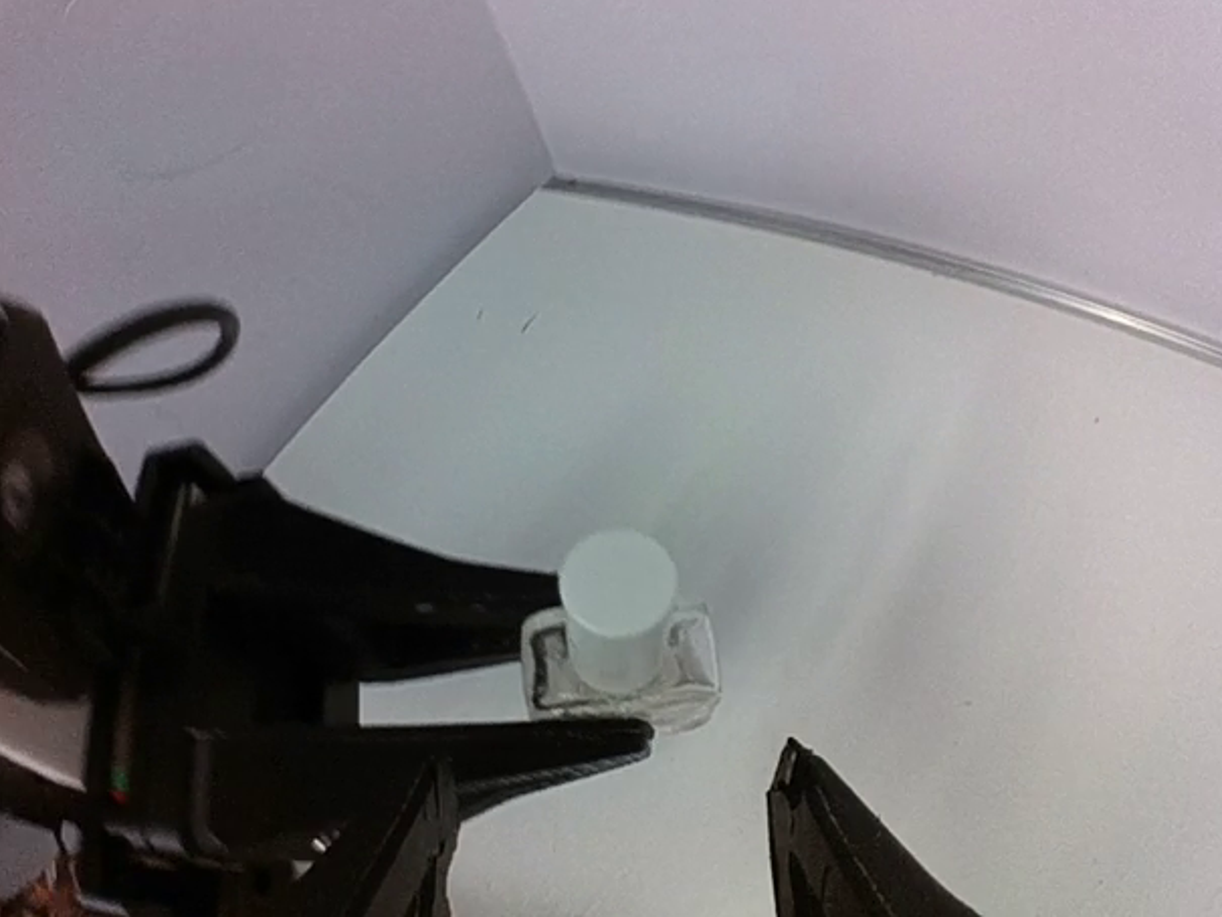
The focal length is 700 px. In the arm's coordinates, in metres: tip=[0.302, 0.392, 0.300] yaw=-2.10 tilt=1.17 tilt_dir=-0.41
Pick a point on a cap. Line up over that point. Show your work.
Cap: at (617, 604)
Where the gripper would land: (774, 874)
Gap right in the picture ≈ 0.003 m
Gap up in the picture ≈ 0.023 m
Picture right, in the arm's axes = (cos(yaw), sin(yaw)) = (cos(-2.10), sin(-2.10)) = (-0.505, -0.863)
Picture up, in the arm's axes = (-sin(yaw), cos(yaw)) = (0.863, -0.505)
Move = gap right × picture right + gap up × picture up = 0.003 × (-0.505, -0.863) + 0.023 × (0.863, -0.505) = (0.018, -0.014) m
Target = tip + move = (0.302, 0.392) + (0.018, -0.014) = (0.320, 0.378) m
Distance to move = √(0.018² + (-0.014)²) = 0.023 m
Lined up before the move (within 0.02 m)? 0.023 ≥ 0.02, so no
